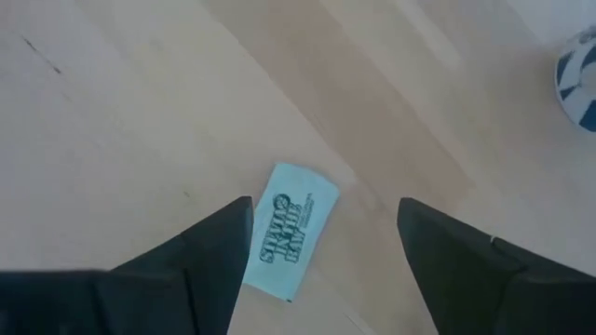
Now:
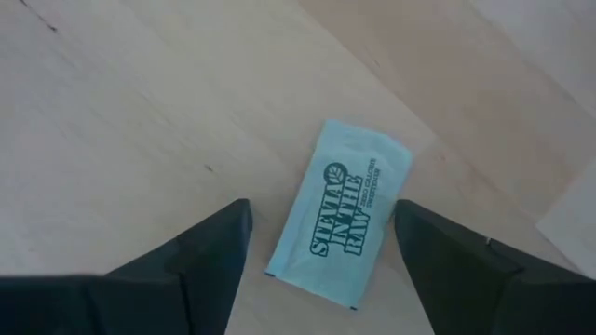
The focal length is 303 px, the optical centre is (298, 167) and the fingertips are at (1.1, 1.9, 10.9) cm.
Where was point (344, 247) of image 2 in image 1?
[285, 256]
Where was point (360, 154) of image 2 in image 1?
[301, 188]
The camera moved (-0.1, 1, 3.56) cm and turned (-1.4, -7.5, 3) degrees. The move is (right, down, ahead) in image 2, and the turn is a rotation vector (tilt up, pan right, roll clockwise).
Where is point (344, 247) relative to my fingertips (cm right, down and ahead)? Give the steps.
Same point in image 1: (285, 256)
Lens distortion: small
Without the rotation = (285, 256) rotated by (1.4, 7.5, -3) degrees = (329, 248)
Shift in x = 329 - 344 = -15 px
Pixels from centre = 329 - 298 = 31 px
Depth = (focal length · move right - pixels from centre · move ahead) / shift = (303 · (-0.1) - 31 · 3.56) / (-15) = (-30.3 - 110.36) / (-15) = -140.66 / (-15) = 9.4 cm
Right of the camera = (x - centre x) · depth / focal length = (344 - 298) · 9.4 / 303 = 1.4 cm
Down from the camera = (y - centre y) · depth / focal length = (247 - 167) · 9.4 / 303 = 2.5 cm
From the fingertips = (right, down, depth) - fingertips = (1.4, 2.5, 9.4) - (1.1, 1.9, 10.9) = (0.3, 0.6, -1.5) cm
Would closing now pinch that exact spot? yes
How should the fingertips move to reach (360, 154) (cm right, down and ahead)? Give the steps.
Same point in image 1: (301, 188)
Lens distortion: small
Without the rotation = (301, 188) rotated by (1.4, 7.5, -3) degrees = (342, 180)
Shift in y = 180 - 154 = 26 px
Pixels from centre = 180 - 167 = 13 px
Depth = (focal length · move down - pixels from centre · move ahead) / shift = (303 · 1 - 13 · 3.56) / 26 = (303 - 46.28) / 26 = 256.72 / 26 = 9.9 cm
Right of the camera = (x - centre x) · depth / focal length = (360 - 298) · 9.9 / 303 = 2.0 cm
Down from the camera = (y - centre y) · depth / focal length = (154 - 167) · 9.9 / 303 = -0.4 cm
From the fingertips = (right, down, depth) - fingertips = (2.0, -0.4, 9.9) - (1.1, 1.9, 10.9) = (0.9, -2.3, -1.0) cm
Would closing now pinch that exact spot? no
